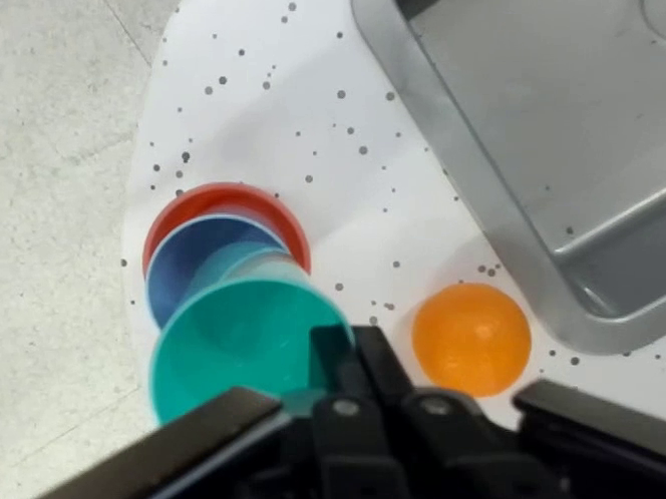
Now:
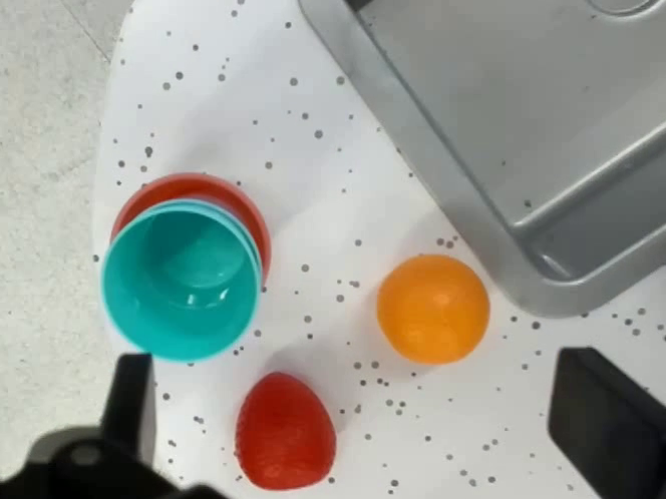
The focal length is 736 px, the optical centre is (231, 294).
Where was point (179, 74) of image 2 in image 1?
[222, 79]
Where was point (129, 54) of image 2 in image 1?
[172, 55]
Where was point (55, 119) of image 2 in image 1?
[79, 102]
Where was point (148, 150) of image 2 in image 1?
[186, 156]
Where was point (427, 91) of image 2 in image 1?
[475, 108]
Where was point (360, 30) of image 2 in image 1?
[415, 45]
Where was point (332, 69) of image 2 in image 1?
[382, 84]
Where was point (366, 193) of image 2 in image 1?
[408, 214]
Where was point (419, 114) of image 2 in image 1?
[470, 136]
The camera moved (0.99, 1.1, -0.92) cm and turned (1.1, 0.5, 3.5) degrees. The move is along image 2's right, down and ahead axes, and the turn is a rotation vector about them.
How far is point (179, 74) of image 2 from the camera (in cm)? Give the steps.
Match in image 1: (222, 79)
Lens distortion: small
Corrected for the turn = (222, 79) rotated by (-1.1, -0.5, -3.5) degrees = (203, 95)
Disparity in x = 203 - 179 = 24 px
Pixels from centre = 203 - 231 = -28 px
Depth = (focal length * move right - pixels from centre * move ahead) / disparity = (736 * 0.99 - (-28) * (-0.92)) / 24 = (728.64 - 25.76) / 24 = 702.88 / 24 = 29.3 cm
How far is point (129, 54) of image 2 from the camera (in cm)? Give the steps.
Match in image 1: (172, 55)
Lens distortion: small
Corrected for the turn = (172, 55) rotated by (-1.1, -0.5, -3.5) degrees = (152, 75)
Disparity in x = 152 - 129 = 23 px
Pixels from centre = 152 - 231 = -79 px
Depth = (focal length * move right - pixels from centre * move ahead) / disparity = (736 * 0.99 - (-79) * (-0.92)) / 23 = (728.64 - 72.68) / 23 = 655.96 / 23 = 28.5 cm
